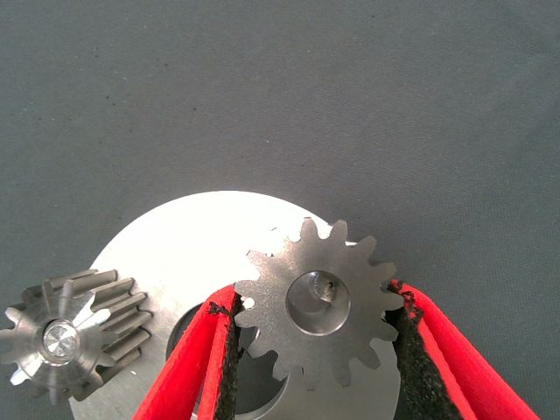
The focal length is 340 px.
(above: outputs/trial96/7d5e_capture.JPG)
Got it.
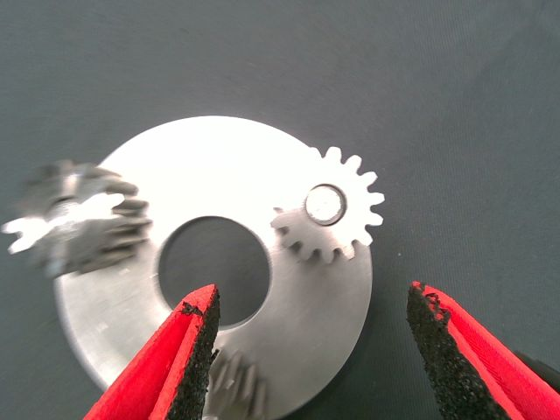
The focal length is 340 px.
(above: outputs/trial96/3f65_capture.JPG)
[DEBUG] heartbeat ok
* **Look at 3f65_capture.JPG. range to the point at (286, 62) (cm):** 15.7
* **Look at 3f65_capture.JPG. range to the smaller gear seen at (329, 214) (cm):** 13.6
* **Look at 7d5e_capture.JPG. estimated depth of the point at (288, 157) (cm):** 14.5
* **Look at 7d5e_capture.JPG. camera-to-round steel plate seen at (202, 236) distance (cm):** 13.8
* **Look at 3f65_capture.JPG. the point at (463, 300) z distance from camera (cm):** 15.4
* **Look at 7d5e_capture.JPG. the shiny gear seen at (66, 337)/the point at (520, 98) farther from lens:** point at (520, 98)
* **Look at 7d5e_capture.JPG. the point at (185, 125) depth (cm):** 14.7
